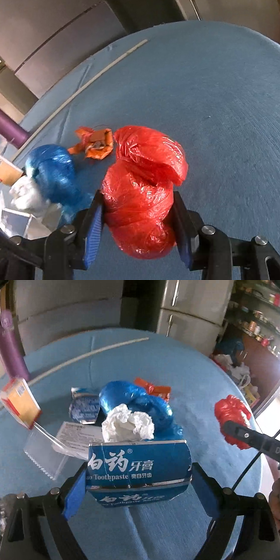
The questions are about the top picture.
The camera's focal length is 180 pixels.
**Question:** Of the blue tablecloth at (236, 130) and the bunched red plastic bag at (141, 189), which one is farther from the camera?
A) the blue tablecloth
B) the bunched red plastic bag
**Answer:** A

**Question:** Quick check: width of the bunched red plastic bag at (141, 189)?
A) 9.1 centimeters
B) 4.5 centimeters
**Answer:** B

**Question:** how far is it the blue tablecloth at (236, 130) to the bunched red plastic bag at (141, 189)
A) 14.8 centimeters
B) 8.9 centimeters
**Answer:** A

